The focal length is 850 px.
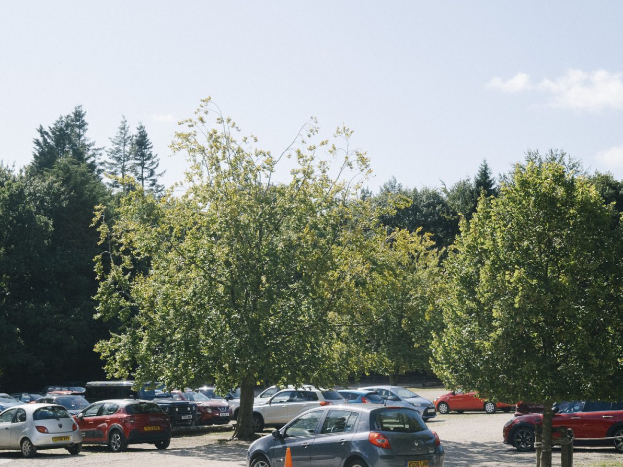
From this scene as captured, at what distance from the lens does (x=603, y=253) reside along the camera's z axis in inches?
645

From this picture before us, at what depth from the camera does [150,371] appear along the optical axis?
99.1 feet

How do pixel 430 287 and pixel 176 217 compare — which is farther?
pixel 430 287

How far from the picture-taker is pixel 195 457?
24.8 meters

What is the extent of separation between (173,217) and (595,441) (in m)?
16.2

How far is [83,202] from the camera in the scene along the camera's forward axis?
222 feet

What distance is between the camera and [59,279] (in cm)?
6198

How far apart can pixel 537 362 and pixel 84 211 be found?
55.7 m

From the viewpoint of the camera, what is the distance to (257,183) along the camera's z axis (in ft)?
101

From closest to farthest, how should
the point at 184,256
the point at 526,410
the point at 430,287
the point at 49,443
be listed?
the point at 49,443 < the point at 184,256 < the point at 526,410 < the point at 430,287

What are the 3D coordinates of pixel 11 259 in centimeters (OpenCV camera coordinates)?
(-2008, 179, 5820)

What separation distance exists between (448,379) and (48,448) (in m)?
16.2

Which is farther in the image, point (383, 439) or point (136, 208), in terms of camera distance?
point (136, 208)

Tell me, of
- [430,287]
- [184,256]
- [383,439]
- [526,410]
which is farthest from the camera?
[430,287]

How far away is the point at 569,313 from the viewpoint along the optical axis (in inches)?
633

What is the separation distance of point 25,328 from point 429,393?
27.3 meters

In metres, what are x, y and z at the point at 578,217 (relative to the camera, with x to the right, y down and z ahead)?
(5.22, -0.32, 16.51)

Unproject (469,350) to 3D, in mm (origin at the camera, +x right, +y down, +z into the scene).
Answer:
(3173, 2340, 16935)

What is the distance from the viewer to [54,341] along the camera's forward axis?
5778cm

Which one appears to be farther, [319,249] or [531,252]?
[319,249]

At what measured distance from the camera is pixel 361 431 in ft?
53.2

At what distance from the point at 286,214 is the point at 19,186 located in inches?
1425

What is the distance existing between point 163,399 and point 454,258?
73.9 feet
